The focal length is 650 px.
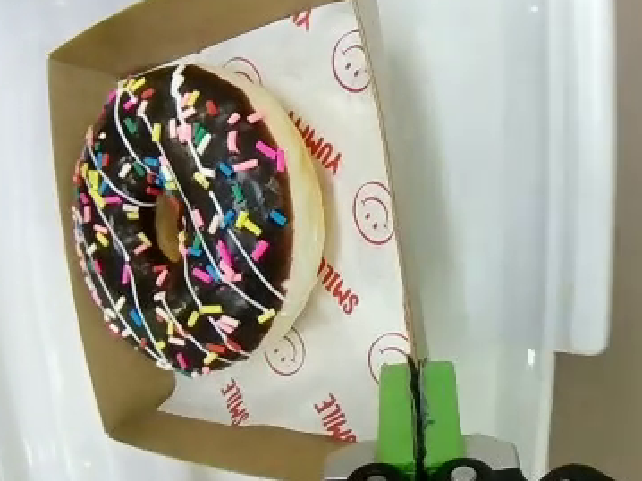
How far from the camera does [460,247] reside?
203 millimetres

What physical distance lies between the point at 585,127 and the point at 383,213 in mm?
64

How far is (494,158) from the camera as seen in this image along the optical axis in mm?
194

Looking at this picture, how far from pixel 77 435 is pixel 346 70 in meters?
0.224

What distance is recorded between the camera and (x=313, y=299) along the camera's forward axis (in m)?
0.205

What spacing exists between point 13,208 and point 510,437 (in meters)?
0.245

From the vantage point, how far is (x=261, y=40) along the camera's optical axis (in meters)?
0.203

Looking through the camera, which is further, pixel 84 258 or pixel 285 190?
pixel 84 258

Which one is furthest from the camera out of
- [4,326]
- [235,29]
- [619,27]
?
[4,326]

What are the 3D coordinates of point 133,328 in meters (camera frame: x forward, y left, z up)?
(0.205, 0.061, -0.029)

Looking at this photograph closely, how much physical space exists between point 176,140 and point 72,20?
0.122m

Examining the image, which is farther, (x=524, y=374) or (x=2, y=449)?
(x=2, y=449)

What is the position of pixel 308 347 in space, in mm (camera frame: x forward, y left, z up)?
(209, 4, -35)

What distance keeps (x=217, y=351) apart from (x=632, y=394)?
0.134m

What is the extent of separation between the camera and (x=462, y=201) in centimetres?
20.1

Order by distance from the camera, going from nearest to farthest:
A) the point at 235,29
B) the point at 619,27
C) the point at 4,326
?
1. the point at 619,27
2. the point at 235,29
3. the point at 4,326

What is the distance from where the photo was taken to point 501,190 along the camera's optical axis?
19.5 centimetres

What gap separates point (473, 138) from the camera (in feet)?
0.643

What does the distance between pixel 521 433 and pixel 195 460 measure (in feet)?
0.359

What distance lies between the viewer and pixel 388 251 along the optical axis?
0.193m

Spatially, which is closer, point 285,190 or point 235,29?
point 285,190

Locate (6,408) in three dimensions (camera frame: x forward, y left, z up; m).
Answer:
(0.311, 0.169, -0.090)

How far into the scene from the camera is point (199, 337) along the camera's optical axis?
0.637ft
